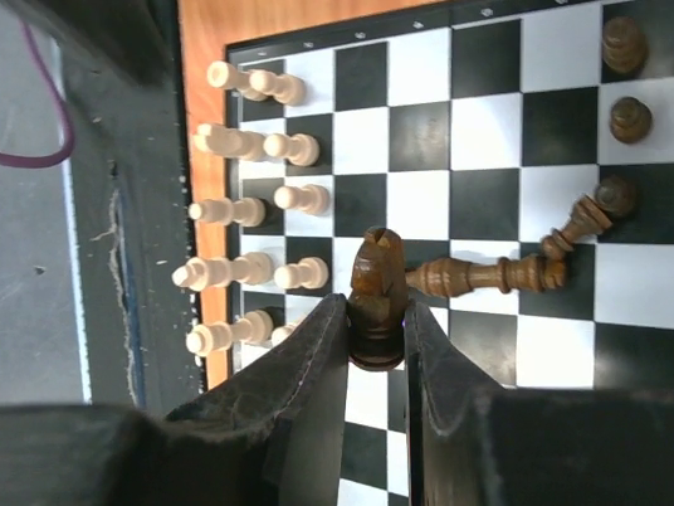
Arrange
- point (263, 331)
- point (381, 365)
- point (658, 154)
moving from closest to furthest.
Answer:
point (381, 365) → point (658, 154) → point (263, 331)

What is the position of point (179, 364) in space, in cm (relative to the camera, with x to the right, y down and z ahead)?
(-10.4, 7.5, 37.8)

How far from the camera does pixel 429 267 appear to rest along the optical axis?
234 mm

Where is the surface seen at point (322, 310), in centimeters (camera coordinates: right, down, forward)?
(-0.3, 1.4, 13.3)

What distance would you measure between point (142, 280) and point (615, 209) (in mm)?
315

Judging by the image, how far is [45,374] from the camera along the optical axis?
46.6 centimetres

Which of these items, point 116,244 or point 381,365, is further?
point 116,244

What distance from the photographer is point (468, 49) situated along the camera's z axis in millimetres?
232

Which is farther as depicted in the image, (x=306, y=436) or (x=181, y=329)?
(x=181, y=329)

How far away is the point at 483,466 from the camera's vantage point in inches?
1.48

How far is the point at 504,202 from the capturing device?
227 mm

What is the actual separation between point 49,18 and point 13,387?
0.474m

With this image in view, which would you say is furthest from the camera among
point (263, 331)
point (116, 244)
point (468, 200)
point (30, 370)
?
point (30, 370)

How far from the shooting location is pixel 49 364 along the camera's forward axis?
462 millimetres

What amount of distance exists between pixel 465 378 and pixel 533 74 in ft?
0.564

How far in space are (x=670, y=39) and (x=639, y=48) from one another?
0.045ft

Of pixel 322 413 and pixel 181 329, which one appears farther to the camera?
pixel 181 329

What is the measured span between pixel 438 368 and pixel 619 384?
15.1cm

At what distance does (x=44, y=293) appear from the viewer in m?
0.460

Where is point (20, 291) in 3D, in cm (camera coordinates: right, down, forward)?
(-26.1, 3.2, 48.0)

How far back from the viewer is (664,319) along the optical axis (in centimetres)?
19.4

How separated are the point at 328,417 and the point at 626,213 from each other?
0.489 ft

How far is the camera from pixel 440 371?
0.297 feet
